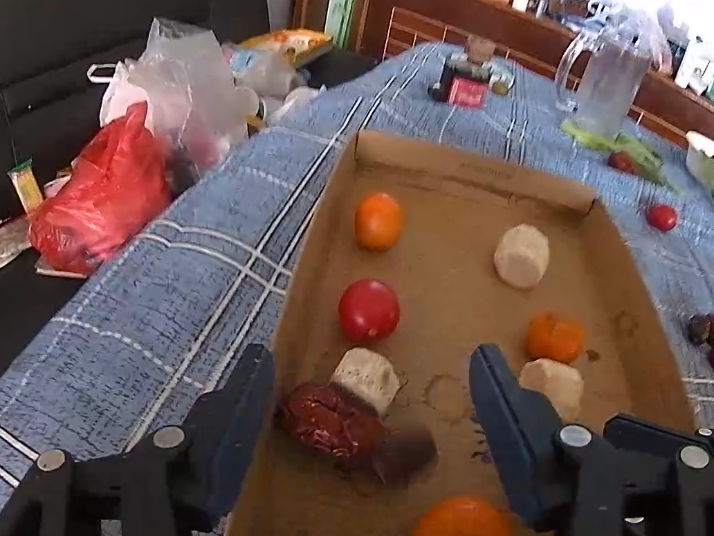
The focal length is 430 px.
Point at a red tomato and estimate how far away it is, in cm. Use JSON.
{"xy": [367, 310], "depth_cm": 19.3}
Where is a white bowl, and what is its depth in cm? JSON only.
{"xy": [698, 152], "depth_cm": 50.3}
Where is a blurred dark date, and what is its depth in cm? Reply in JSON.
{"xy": [403, 456], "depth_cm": 14.7}
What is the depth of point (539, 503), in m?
0.063
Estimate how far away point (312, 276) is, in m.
0.210
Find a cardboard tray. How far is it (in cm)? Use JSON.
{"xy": [472, 184], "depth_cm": 32.0}
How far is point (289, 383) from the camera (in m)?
0.170
